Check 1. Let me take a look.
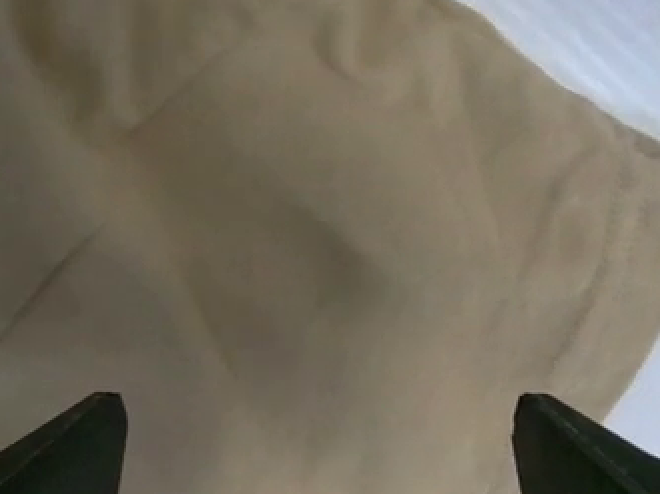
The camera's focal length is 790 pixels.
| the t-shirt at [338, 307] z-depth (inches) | 7.7 |
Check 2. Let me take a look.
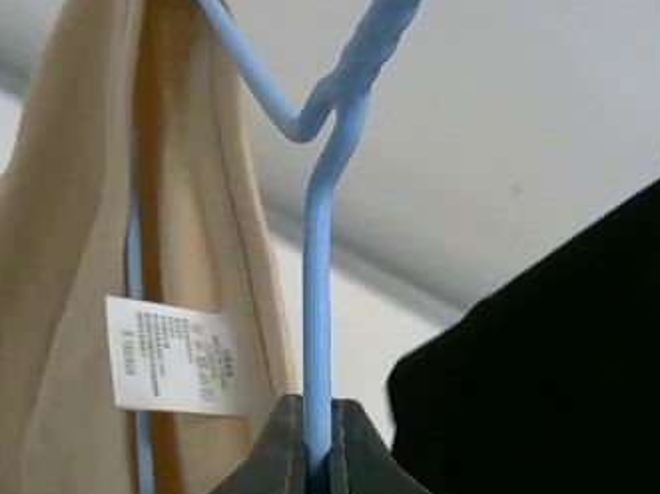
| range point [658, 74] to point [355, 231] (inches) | 12.7 |
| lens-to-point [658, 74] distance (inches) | 23.3 |
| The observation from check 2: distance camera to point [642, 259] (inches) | 11.9 |
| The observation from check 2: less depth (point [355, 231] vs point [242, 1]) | point [242, 1] |
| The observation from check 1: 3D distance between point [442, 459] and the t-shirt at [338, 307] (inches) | 2.2 |
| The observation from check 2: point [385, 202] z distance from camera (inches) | 29.9 |
